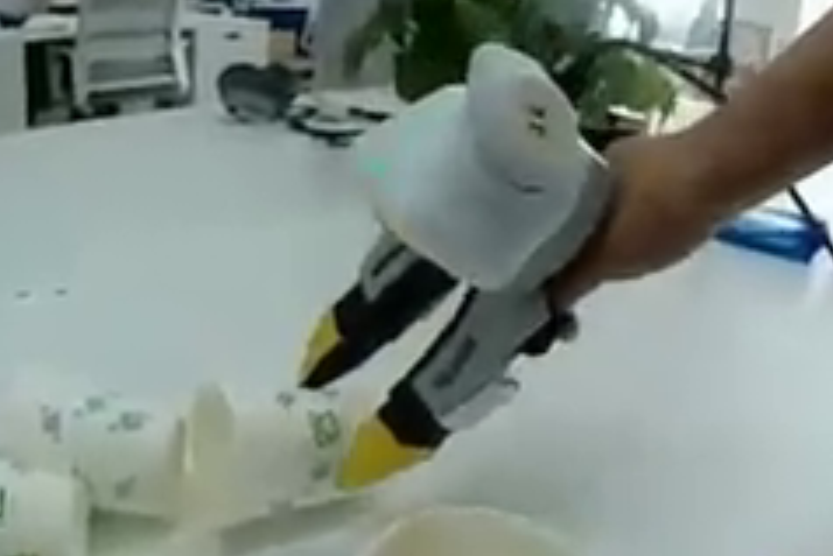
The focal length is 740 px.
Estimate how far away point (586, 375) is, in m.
0.509
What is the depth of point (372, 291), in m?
0.346
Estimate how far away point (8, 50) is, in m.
2.535
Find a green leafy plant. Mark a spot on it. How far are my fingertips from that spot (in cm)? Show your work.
Where the fingertips would meet: pixel (394, 524), depth: about 12.4 cm
Green leafy plant: pixel (456, 5), depth: about 79.8 cm
Forward = object depth - fingertip depth = 79.8 - 12.4 = 67.4 cm
Right of the fingertips: about 5.6 cm
Down from the fingertips: about -31.1 cm
Total distance = sqrt(forward^2 + right^2 + down^2) = sqrt(67.4^2 + 5.6^2 + (-31.1)^2) = 74.4 cm
